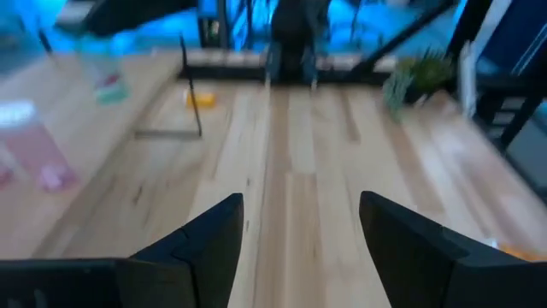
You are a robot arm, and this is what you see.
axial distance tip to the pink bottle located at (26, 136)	0.074m
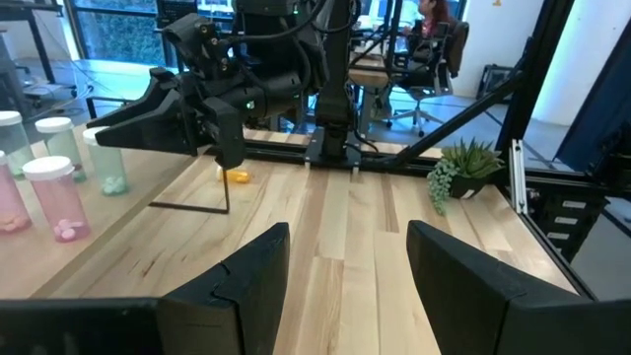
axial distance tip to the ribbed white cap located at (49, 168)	0.119m
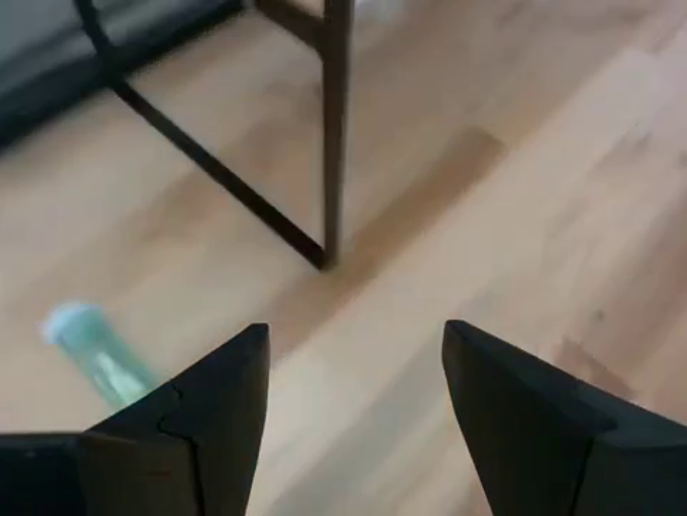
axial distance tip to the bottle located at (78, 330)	0.106m
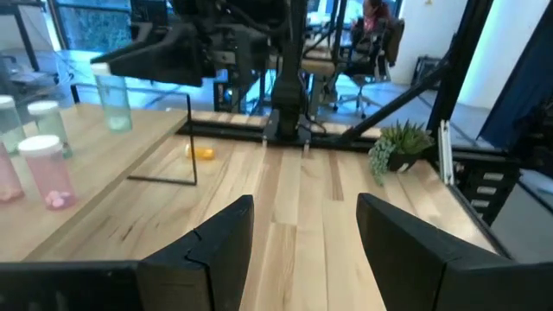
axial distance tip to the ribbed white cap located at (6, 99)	0.215m
